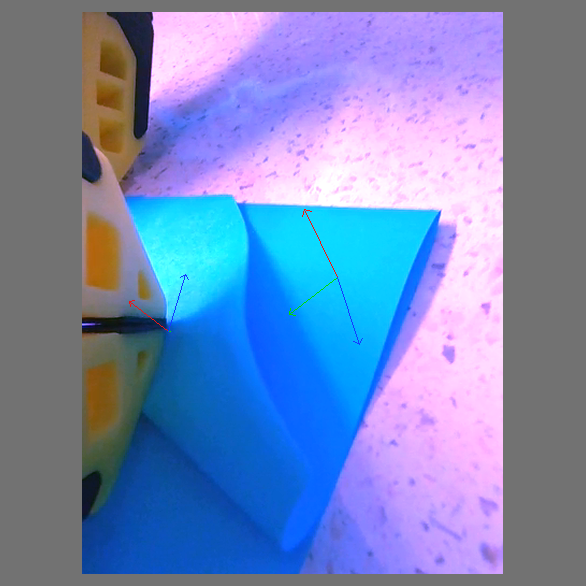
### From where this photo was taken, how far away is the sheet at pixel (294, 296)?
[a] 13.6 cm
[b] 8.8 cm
b

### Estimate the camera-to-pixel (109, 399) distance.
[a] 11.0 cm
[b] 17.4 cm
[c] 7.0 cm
c

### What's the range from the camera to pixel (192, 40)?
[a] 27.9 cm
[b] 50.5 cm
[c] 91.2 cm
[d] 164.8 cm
a

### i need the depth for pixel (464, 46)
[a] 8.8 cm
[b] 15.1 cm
b

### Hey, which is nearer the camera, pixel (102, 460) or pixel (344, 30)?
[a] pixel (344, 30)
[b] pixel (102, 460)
b

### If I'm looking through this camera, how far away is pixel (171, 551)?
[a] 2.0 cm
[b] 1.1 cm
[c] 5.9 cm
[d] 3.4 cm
c

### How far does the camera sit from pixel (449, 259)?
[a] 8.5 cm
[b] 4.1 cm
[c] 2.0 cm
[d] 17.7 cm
a

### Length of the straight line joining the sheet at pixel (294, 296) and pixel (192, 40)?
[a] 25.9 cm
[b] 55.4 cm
a

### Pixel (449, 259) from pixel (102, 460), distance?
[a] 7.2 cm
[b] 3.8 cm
a

